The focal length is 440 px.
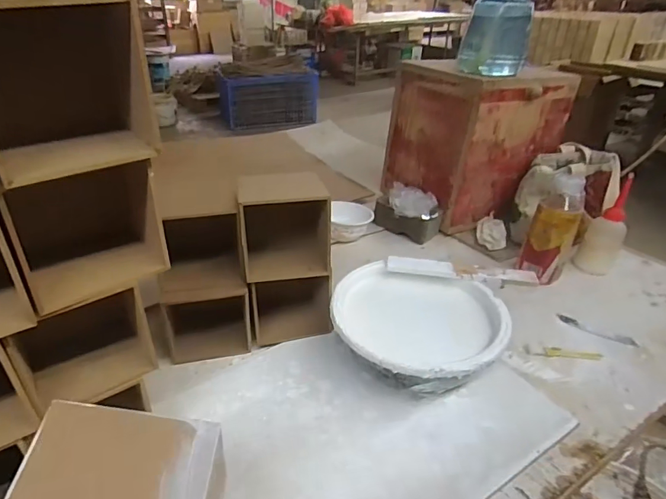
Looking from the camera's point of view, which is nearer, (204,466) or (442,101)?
(204,466)

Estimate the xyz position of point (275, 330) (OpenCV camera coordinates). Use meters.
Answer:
(-0.089, 0.122, 0.659)

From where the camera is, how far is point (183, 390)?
531 millimetres

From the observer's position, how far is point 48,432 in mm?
255

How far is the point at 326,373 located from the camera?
1.917ft

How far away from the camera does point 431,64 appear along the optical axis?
0.976 meters

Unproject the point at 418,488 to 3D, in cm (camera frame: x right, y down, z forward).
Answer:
(8.4, 24.6, 46.6)

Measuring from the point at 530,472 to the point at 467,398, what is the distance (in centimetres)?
9.8

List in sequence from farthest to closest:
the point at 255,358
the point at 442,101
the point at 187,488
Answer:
the point at 442,101 > the point at 255,358 > the point at 187,488

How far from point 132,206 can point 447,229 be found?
685mm

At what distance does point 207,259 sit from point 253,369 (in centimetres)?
16.1

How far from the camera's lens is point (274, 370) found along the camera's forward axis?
1.919 ft

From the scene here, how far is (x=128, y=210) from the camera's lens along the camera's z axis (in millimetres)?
400

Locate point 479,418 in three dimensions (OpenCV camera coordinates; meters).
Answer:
(0.170, 0.202, 0.549)

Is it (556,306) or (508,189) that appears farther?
(508,189)

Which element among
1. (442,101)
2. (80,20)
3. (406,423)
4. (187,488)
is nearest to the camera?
(187,488)

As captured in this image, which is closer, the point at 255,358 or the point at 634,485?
the point at 255,358

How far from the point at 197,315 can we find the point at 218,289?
9.6cm

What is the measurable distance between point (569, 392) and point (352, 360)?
0.898ft

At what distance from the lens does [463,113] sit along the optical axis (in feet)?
2.775

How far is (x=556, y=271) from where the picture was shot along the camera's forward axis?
808 millimetres

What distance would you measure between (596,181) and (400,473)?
2.190 ft

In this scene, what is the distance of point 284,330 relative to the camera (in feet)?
2.165
